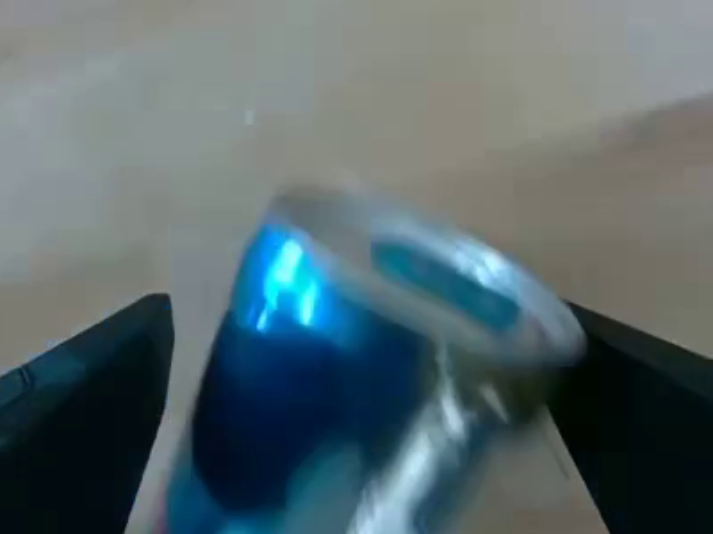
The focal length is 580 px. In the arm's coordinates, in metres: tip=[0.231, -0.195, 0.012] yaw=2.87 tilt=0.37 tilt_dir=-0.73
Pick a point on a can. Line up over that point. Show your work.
Can: pixel (350, 376)
Where the gripper would land: (367, 327)
Error right in the image: about 0.005 m, ignoring height (the point only appears left of the landing spot because of the viewpoint)
Error up in the image: about 0.002 m
Image right, in the arm's axes = (cos(yaw), sin(yaw)) = (cos(2.87), sin(2.87)) = (-0.963, 0.268)
Image up, in the arm's axes = (-sin(yaw), cos(yaw)) = (-0.268, -0.963)
Move = error right * image right + error up * image up = 0.005 * (-0.963, 0.268) + 0.002 * (-0.268, -0.963) = (-0.005, -0.001) m
Target = tip + move = (0.231, -0.195) + (-0.005, -0.001) = (0.226, -0.196) m
Length of the move = sqrt((-0.005)^2 + (-0.001)^2) = 0.005 m
Lined up to begin with (within 0.02 m)? 0.005 < 0.02, so yes
